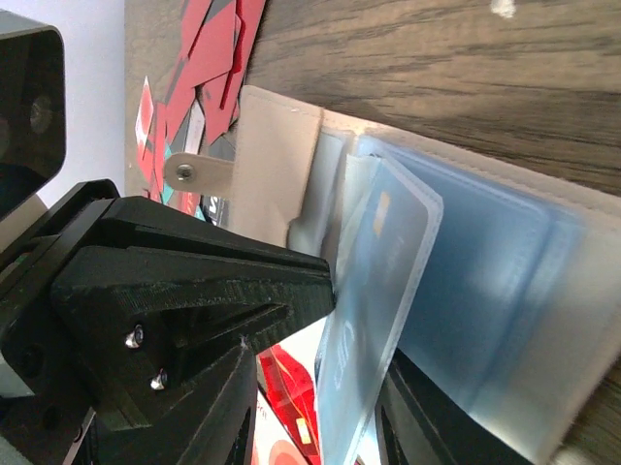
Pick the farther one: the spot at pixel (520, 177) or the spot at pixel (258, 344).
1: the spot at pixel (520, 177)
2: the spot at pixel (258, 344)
2
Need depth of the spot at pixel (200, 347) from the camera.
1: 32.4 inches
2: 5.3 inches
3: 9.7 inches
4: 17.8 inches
2
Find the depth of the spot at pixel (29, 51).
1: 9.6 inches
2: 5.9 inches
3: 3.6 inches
3
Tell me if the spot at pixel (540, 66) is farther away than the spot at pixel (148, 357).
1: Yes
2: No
2
